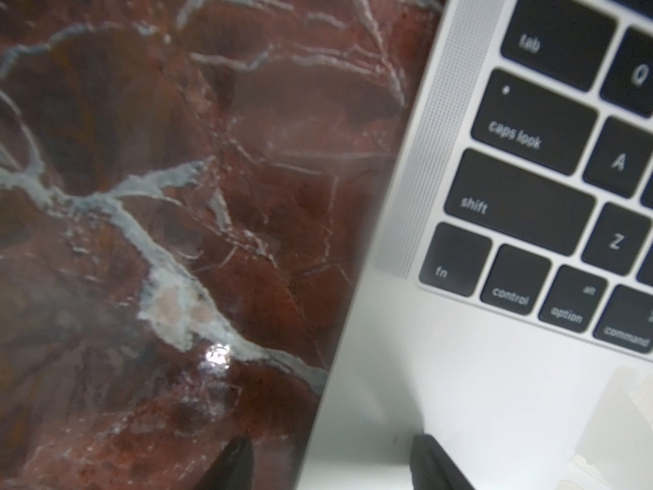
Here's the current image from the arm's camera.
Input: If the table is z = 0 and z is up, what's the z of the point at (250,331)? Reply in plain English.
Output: Measured up from the table, the point at (250,331) is at 0.0 cm.
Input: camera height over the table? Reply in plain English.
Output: The camera is 9.0 cm above the table.
